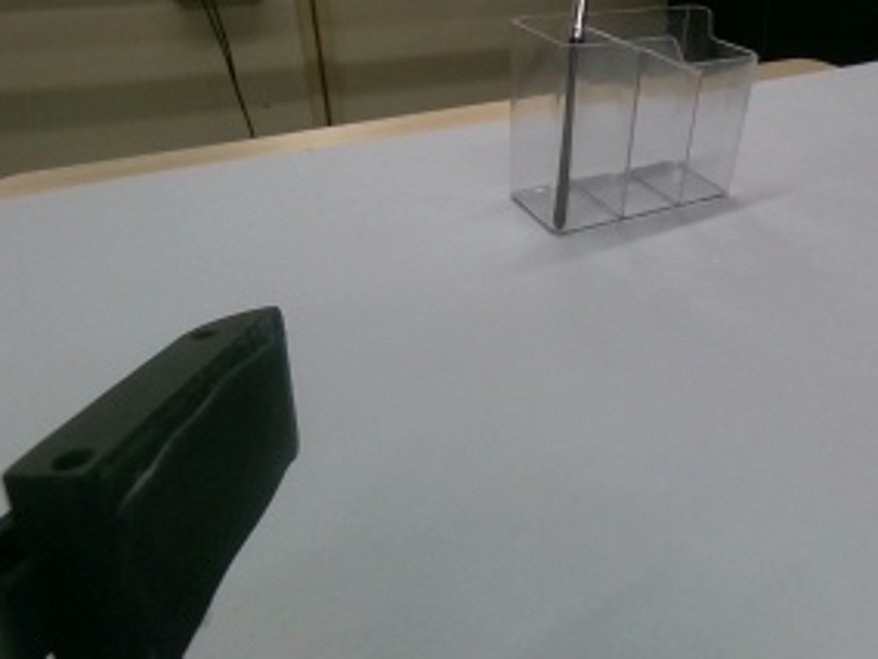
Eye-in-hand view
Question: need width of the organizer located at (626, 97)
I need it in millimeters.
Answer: 133 millimeters

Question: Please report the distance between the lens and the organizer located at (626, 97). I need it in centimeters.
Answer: 33.5 centimeters

